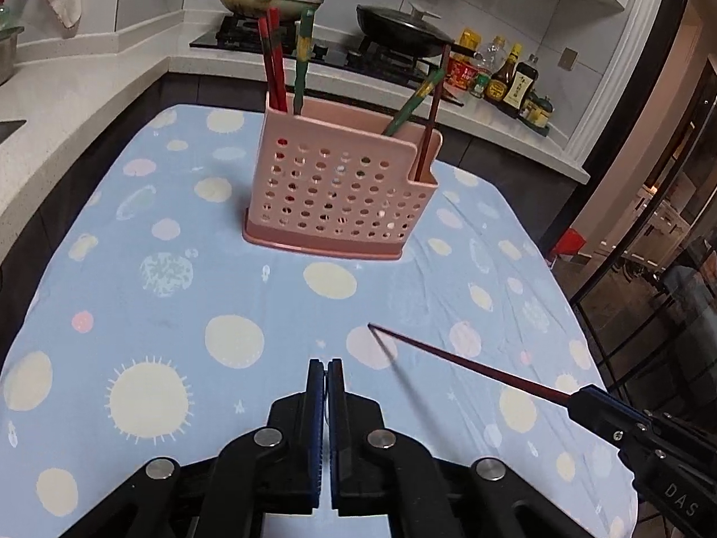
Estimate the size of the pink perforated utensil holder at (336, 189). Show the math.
Real span ≈ 15.9 cm
Opposite edges: (330, 256), (359, 108)
Apparent span = √((359 − 330)² + (256 − 108)²) = 151 px
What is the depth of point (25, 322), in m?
0.216
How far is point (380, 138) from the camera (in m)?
0.279
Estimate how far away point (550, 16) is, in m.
0.960
